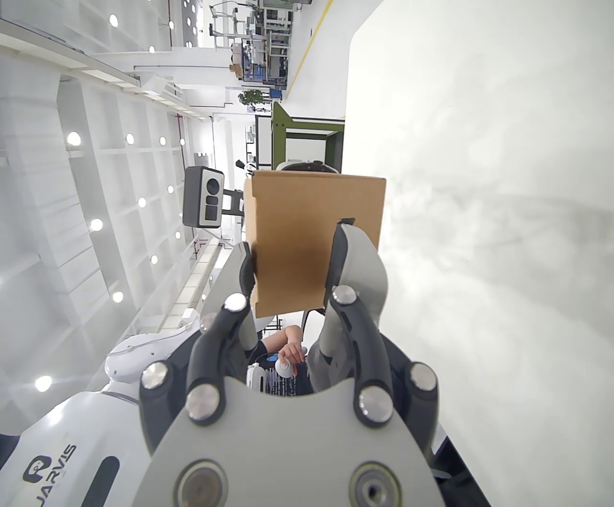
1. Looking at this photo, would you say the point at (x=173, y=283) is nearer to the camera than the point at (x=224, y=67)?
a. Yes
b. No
b
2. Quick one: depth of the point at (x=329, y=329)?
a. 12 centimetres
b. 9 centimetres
b
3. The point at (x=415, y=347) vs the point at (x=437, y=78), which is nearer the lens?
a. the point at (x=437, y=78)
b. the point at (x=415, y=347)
a
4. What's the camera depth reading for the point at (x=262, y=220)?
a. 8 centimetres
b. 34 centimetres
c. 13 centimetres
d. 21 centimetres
c
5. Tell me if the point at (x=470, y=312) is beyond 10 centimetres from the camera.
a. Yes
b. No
a
